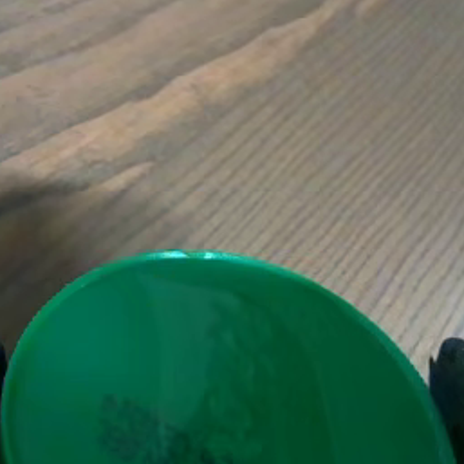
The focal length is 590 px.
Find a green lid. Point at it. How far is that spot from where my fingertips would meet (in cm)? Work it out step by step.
Where the fingertips would meet: pixel (203, 378), depth ≈ 9.5 cm
Green lid: pixel (206, 380), depth ≈ 9.6 cm
Ahead = object depth − fingertip depth = 9.6 − 9.5 = 0.1 cm
Right of the fingertips ≈ 0.1 cm
Down from the fingertips ≈ 0.1 cm
Straight-line distance = √(ahead² + right² + down²) = √(0.1² + 0.1² + 0.1²) = 0.2 cm
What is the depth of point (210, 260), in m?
0.108
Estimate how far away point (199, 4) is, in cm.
23.6
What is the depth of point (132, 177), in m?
0.191
